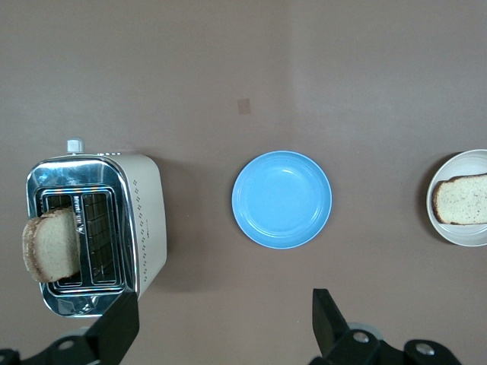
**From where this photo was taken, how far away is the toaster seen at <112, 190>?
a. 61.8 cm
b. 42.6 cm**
b. 42.6 cm

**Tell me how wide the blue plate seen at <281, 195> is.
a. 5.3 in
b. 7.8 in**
b. 7.8 in

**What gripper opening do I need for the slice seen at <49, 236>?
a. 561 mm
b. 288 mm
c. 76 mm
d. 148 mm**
c. 76 mm

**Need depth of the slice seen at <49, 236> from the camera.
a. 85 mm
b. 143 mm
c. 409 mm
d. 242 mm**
c. 409 mm

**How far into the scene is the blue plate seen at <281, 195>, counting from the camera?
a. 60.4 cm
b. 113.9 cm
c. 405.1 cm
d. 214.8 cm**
a. 60.4 cm

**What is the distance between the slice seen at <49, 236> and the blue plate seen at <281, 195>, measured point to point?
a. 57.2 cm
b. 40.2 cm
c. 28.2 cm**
b. 40.2 cm

